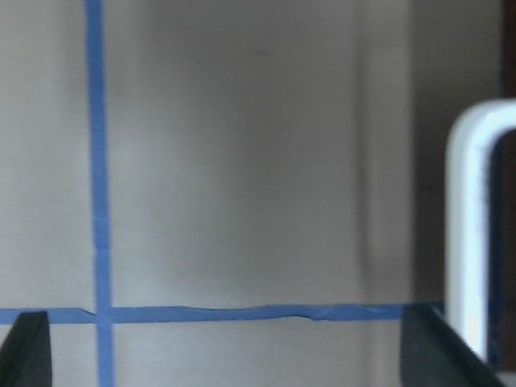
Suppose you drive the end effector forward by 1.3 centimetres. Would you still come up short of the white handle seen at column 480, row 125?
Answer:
Yes
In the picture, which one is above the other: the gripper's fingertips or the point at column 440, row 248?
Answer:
The point at column 440, row 248
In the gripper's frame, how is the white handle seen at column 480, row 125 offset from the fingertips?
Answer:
Right 8 centimetres; up 5 centimetres; forward 3 centimetres
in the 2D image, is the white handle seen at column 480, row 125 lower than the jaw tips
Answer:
No
